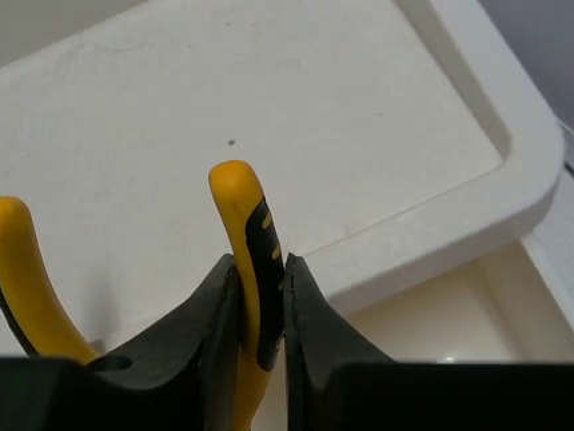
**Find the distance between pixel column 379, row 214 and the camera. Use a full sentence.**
The estimated depth of pixel column 379, row 214 from the camera is 17.1cm.

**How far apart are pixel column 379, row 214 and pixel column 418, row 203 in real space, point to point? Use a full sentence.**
The distance of pixel column 379, row 214 from pixel column 418, row 203 is about 1.3cm.

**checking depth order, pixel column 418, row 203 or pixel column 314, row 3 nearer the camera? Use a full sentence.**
Depth-wise, of pixel column 418, row 203 and pixel column 314, row 3, the nearer is pixel column 418, row 203.

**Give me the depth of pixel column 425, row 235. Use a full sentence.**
Relative to the camera, pixel column 425, row 235 sits at a depth of 15.3cm.

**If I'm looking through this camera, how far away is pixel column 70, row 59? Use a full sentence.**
By my estimate, pixel column 70, row 59 is 25.1cm from the camera.

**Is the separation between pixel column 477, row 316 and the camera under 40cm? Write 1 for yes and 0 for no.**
1

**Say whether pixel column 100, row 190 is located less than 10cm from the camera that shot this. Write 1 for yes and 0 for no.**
0

